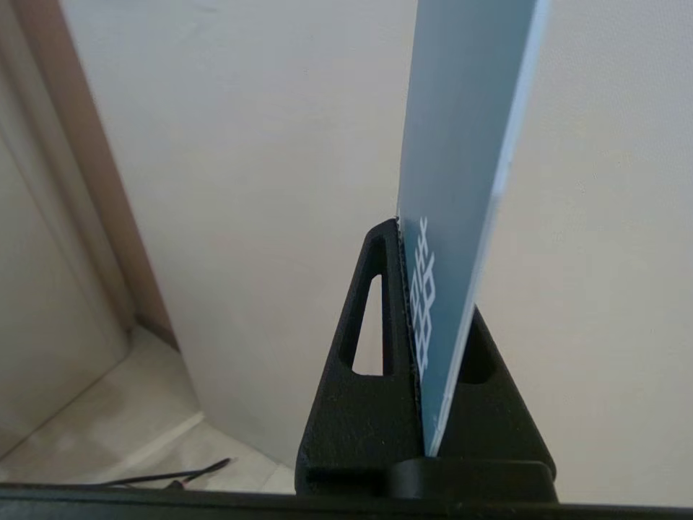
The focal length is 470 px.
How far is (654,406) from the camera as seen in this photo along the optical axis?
1.289 feet

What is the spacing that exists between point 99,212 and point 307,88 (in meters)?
0.761

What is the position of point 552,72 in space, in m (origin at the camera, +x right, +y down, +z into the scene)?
(0.123, -0.112, 0.272)

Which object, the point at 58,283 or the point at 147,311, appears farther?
the point at 147,311

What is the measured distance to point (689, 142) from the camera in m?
0.260

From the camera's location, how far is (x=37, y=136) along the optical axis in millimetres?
781

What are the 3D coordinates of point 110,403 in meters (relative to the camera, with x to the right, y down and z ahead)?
(-0.515, 0.313, 1.016)

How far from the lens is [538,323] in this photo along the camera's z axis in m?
0.399

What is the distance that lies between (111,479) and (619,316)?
0.948 metres

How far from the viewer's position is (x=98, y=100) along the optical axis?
0.501m

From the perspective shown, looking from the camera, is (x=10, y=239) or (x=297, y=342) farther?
(x=10, y=239)

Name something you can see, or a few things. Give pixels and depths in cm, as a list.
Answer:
- door (652, 252): 30.9 cm

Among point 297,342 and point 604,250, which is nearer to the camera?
point 604,250

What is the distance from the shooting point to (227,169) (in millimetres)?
465

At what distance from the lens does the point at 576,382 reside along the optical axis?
42.1 cm

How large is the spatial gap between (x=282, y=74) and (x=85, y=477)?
3.001ft

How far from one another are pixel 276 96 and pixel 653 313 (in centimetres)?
33.8

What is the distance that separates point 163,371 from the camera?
3.491 ft
